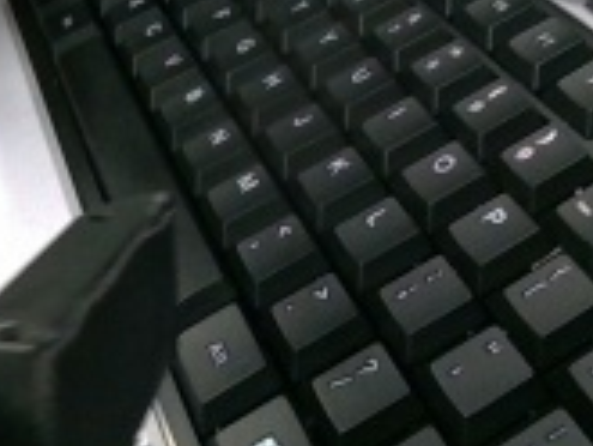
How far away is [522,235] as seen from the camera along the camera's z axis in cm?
14.8

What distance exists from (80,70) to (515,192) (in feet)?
0.44

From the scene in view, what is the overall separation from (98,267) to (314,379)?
0.08m

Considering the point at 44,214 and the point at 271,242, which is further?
the point at 44,214

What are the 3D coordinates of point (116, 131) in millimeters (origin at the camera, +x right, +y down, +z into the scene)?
(-46, -24, 207)

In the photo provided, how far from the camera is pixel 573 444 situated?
0.12 meters

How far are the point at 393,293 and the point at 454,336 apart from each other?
0.046ft

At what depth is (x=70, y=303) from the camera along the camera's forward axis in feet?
0.23

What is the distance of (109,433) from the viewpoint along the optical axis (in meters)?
0.07

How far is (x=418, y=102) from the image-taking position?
0.612ft

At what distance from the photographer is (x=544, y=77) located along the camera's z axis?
17.4cm

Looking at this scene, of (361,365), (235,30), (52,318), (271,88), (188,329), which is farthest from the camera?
(235,30)

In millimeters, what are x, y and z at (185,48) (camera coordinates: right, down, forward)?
(-32, -51, 229)

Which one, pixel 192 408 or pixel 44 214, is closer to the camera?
pixel 192 408

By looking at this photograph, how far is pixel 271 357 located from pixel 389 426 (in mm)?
29

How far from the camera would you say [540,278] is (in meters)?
0.14

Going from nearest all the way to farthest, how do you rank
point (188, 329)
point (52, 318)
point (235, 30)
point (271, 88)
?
point (52, 318), point (188, 329), point (271, 88), point (235, 30)

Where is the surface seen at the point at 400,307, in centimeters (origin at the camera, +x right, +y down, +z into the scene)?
(2.0, 1.6, 14.6)

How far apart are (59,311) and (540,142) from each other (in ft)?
0.39

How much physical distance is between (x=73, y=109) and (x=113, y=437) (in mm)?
160

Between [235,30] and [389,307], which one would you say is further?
[235,30]

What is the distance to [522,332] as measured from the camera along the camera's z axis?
138mm

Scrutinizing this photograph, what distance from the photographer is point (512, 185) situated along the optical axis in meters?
0.16
